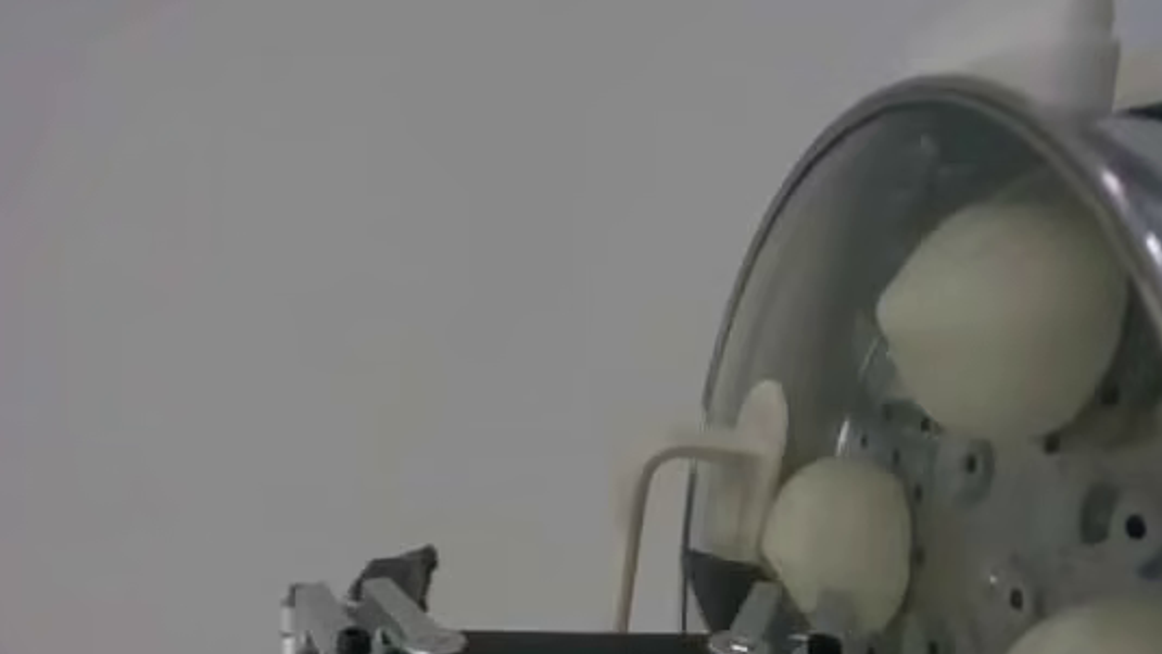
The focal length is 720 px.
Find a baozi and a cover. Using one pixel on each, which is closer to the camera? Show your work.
Baozi: pixel (995, 292), depth ≈ 21.7 cm
Cover: pixel (800, 292), depth ≈ 29.7 cm
Compare the depths: 21.7 < 29.7
Closer: baozi
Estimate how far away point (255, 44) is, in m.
0.46
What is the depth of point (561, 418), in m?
0.52
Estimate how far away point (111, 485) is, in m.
0.51
